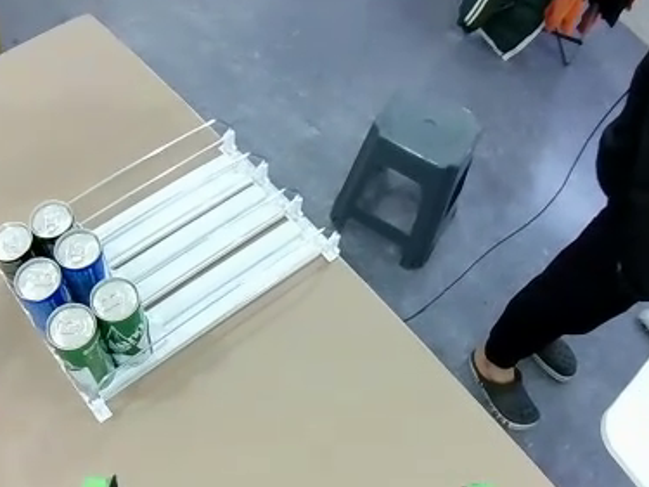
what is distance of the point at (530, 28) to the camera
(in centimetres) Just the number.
230.9
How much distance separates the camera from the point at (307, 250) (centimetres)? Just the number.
82.5
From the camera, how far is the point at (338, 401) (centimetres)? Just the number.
72.3
